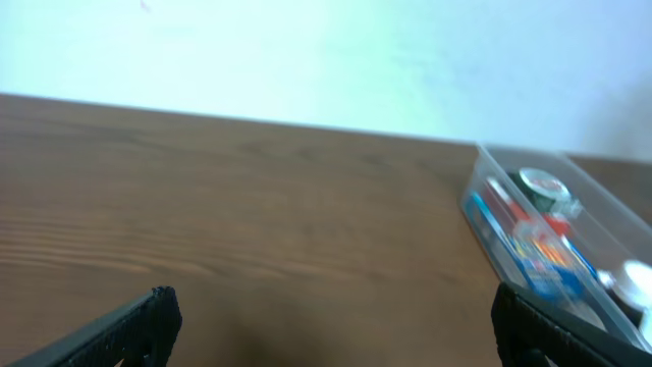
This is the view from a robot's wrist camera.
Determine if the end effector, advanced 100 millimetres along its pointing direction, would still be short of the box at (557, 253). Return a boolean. True
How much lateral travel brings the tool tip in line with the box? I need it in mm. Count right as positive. 268
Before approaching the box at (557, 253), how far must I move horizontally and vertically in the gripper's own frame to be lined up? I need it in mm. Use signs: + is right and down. 268, 168
